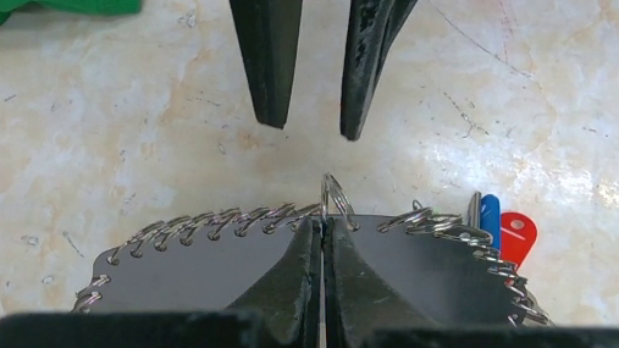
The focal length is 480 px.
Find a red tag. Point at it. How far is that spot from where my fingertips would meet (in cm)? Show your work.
Where the fingertips would meet: pixel (325, 232), depth ≈ 14.9 cm
Red tag: pixel (518, 230), depth ≈ 22.9 cm
Ahead = object depth − fingertip depth = 22.9 − 14.9 = 8.0 cm
Right of the fingertips ≈ 9.3 cm
Down from the fingertips ≈ 1.0 cm
Straight-line distance = √(ahead² + right² + down²) = √(8.0² + 9.3² + 1.0²) = 12.3 cm
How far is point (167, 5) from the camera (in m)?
0.293
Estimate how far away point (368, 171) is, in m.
0.251
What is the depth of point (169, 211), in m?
0.256
